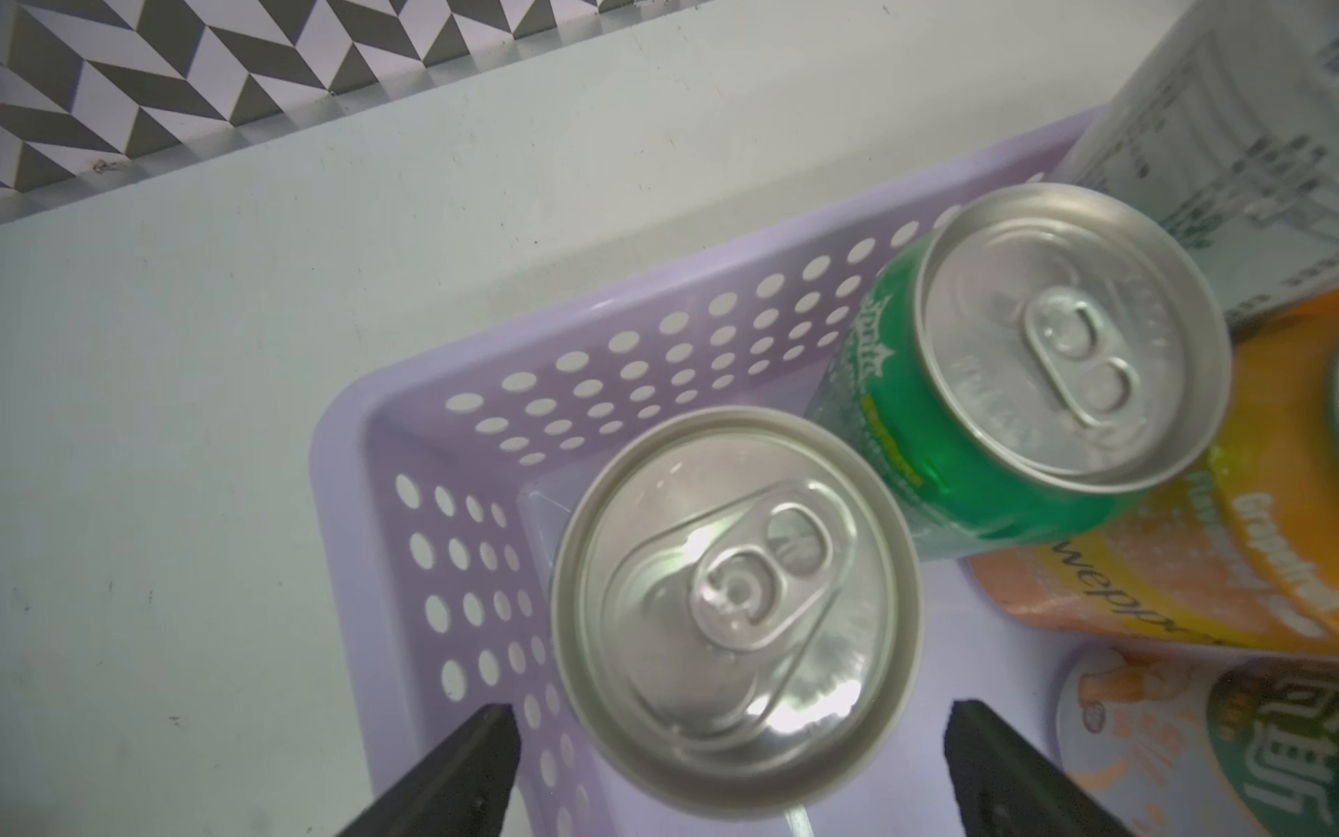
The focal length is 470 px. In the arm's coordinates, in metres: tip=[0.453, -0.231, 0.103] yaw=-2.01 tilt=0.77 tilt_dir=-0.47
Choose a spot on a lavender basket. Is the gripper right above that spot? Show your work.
Lavender basket: pixel (462, 446)
Where the gripper would land: (712, 715)
Gap right in the picture ~ -0.074 m
Gap up in the picture ~ 0.063 m
Picture right, in the arm's axes = (cos(yaw), sin(yaw)) = (cos(-2.01), sin(-2.01)) = (-0.425, -0.905)
Picture up, in the arm's axes = (-sin(yaw), cos(yaw)) = (0.905, -0.425)
Move = gap right * picture right + gap up * picture up = -0.074 * (-0.425, -0.905) + 0.063 * (0.905, -0.425) = (0.088, 0.040) m
Target = tip + move = (0.453, -0.231) + (0.088, 0.040) = (0.541, -0.191) m
Length of the move = sqrt(0.088**2 + 0.040**2) = 0.097 m
Lined up (within 0.02 m)? 0.097 >= 0.02, so no
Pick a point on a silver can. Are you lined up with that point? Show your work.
Silver can: pixel (1211, 144)
Where the gripper would land: (712, 715)
Gap right in the picture ~ 0.084 m
Gap up in the picture ~ 0.090 m
Picture right, in the arm's axes = (cos(yaw), sin(yaw)) = (cos(-2.01), sin(-2.01)) = (-0.425, -0.905)
Picture up, in the arm's axes = (-sin(yaw), cos(yaw)) = (0.905, -0.425)
Move = gap right * picture right + gap up * picture up = 0.084 * (-0.425, -0.905) + 0.090 * (0.905, -0.425) = (0.046, -0.114) m
Target = tip + move = (0.453, -0.231) + (0.046, -0.114) = (0.499, -0.345) m
Length of the move = sqrt(0.046**2 + (-0.114)**2) = 0.123 m
Lined up (within 0.02 m)? 0.123 >= 0.02, so no
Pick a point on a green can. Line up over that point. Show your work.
Green can: pixel (1025, 388)
Where the gripper would land: (712, 715)
Gap right in the picture ~ 0.053 m
Gap up in the picture ~ 0.054 m
Picture right, in the arm's axes = (cos(yaw), sin(yaw)) = (cos(-2.01), sin(-2.01)) = (-0.425, -0.905)
Picture up, in the arm's axes = (-sin(yaw), cos(yaw)) = (0.905, -0.425)
Move = gap right * picture right + gap up * picture up = 0.053 * (-0.425, -0.905) + 0.054 * (0.905, -0.425) = (0.026, -0.071) m
Target = tip + move = (0.453, -0.231) + (0.026, -0.071) = (0.479, -0.302) m
Length of the move = sqrt(0.026**2 + (-0.071)**2) = 0.076 m
Lined up already (within 0.02 m)? 0.076 >= 0.02, so no
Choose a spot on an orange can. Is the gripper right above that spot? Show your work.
Orange can: pixel (1215, 568)
Where the gripper would land: (712, 715)
Gap right in the picture ~ 0.101 m
Gap up in the picture ~ 0.027 m
Picture right, in the arm's axes = (cos(yaw), sin(yaw)) = (cos(-2.01), sin(-2.01)) = (-0.425, -0.905)
Picture up, in the arm's axes = (-sin(yaw), cos(yaw)) = (0.905, -0.425)
Move = gap right * picture right + gap up * picture up = 0.101 * (-0.425, -0.905) + 0.027 * (0.905, -0.425) = (-0.018, -0.103) m
Target = tip + move = (0.453, -0.231) + (-0.018, -0.103) = (0.435, -0.334) m
Length of the move = sqrt((-0.018)**2 + (-0.103)**2) = 0.105 m
Lined up (within 0.02 m)? 0.105 >= 0.02, so no
